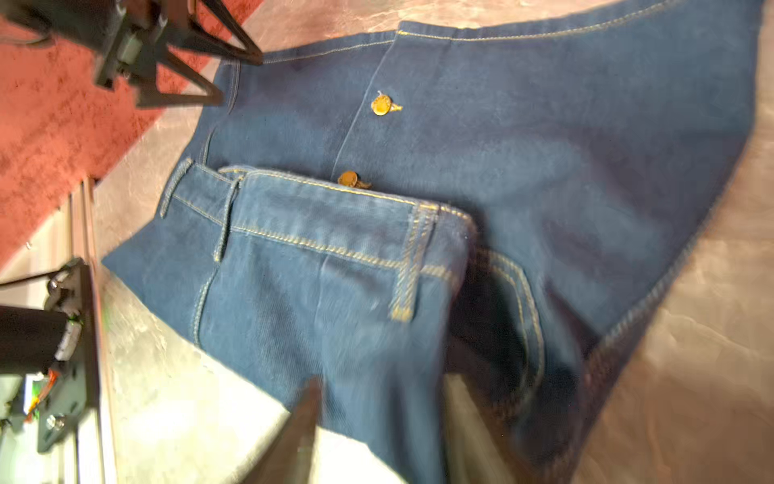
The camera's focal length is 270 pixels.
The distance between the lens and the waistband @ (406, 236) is 15.1 cm.
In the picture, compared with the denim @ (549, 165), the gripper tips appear lower.
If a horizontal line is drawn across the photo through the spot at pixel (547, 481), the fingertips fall above it.
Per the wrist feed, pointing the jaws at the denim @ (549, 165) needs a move up.
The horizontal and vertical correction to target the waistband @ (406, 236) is 1.3 cm right and 2.1 cm up.
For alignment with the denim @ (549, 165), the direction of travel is right.
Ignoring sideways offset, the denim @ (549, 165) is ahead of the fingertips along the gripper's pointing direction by 10.3 cm.
